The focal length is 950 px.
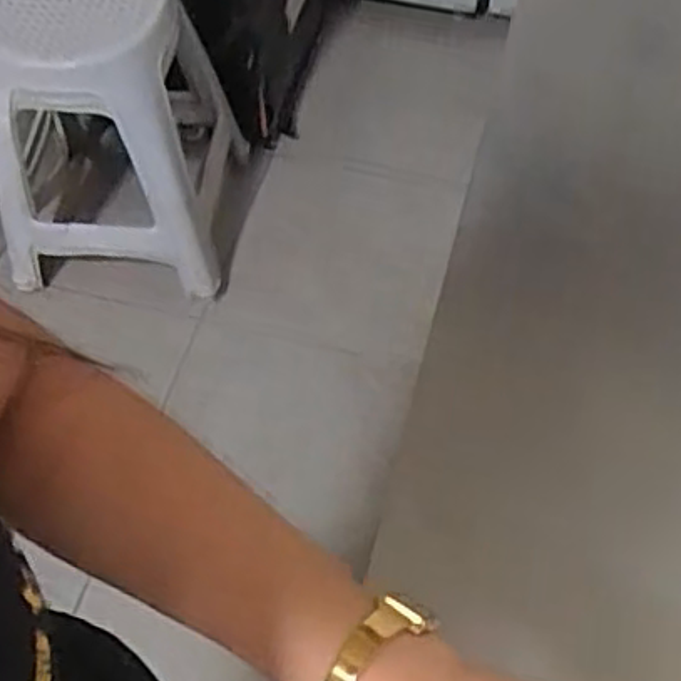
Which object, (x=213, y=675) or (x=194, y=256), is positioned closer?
(x=213, y=675)

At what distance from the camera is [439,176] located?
5.602 feet

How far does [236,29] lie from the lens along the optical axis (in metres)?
1.681

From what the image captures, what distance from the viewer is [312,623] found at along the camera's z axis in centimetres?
33.6

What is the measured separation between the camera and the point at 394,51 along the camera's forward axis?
194.0cm

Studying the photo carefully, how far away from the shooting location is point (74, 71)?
1322mm

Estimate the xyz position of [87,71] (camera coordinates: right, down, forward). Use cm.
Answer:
(-35.0, -37.4, 132.2)

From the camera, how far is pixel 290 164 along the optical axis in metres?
1.844

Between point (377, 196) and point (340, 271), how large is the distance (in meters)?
0.166

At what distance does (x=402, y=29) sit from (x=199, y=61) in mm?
527

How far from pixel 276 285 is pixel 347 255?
138mm

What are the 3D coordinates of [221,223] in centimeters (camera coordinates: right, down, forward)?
(-24.1, -23.8, 193.2)

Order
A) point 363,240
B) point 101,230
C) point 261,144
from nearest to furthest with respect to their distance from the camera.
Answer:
point 101,230 < point 363,240 < point 261,144

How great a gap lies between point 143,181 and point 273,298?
32.8 centimetres

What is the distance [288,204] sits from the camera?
179.6 centimetres

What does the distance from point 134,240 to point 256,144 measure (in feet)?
1.396

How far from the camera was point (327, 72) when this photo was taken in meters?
1.964

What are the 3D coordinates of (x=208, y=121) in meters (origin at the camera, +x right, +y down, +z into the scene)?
(-0.246, -0.408, 1.773)

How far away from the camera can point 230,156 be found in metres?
1.908

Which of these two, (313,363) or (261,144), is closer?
(313,363)

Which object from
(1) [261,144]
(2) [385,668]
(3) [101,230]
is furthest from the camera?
(1) [261,144]

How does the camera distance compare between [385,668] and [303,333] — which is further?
[303,333]

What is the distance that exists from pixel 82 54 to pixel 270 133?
583 mm
